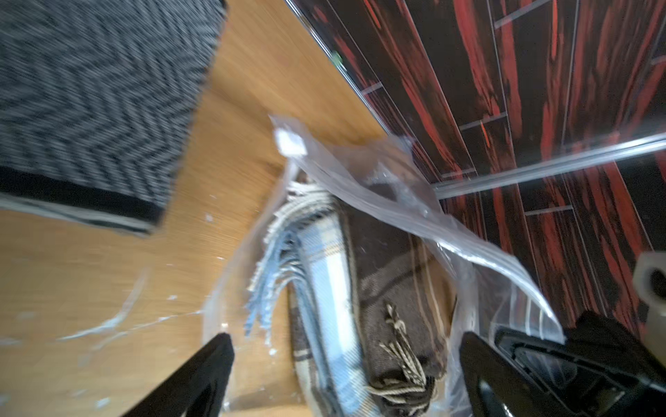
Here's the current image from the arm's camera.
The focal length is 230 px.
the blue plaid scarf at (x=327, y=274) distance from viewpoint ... 246 millimeters
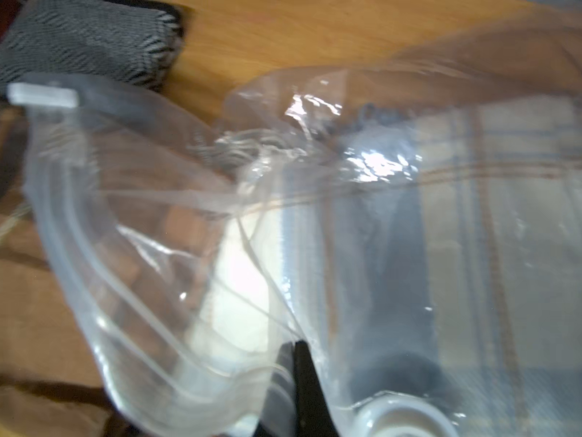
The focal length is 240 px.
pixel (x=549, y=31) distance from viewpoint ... 280 millimeters
